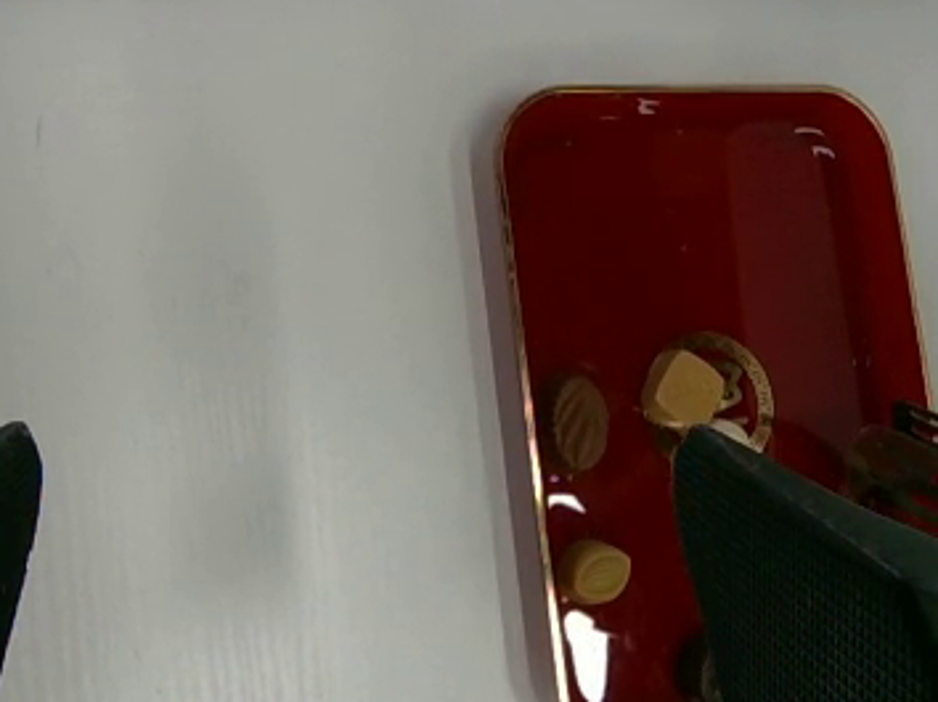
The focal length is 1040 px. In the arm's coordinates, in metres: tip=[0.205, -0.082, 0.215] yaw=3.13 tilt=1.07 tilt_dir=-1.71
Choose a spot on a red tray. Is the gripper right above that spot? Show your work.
Red tray: at (722, 221)
Going straight down, the gripper lands at: (219, 495)
Offset right in the image ≈ 0.192 m
Offset up in the image ≈ 0.106 m
Image right, in the arm's axes = (cos(yaw), sin(yaw)) = (cos(3.13), sin(3.13)) = (-1.000, 0.012)
Image up, in the arm's axes = (-sin(yaw), cos(yaw)) = (-0.012, -1.000)
Move = offset right × image right + offset up × image up = 0.192 × (-1.000, 0.012) + 0.106 × (-0.012, -1.000) = (-0.193, -0.104) m
Target = tip + move = (0.205, -0.082) + (-0.193, -0.104) = (0.012, -0.186) m
Length of the move = √((-0.193)² + (-0.104)²) = 0.219 m
Lined up (within 0.02 m)? 0.219 ≥ 0.02, so no
